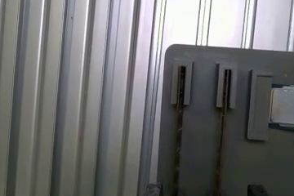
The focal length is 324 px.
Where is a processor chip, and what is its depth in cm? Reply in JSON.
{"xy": [289, 105], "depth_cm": 26.3}
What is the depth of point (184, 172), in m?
0.276
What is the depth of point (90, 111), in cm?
28.2
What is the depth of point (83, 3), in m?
0.279
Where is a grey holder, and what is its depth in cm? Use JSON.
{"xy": [288, 176], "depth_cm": 27.4}
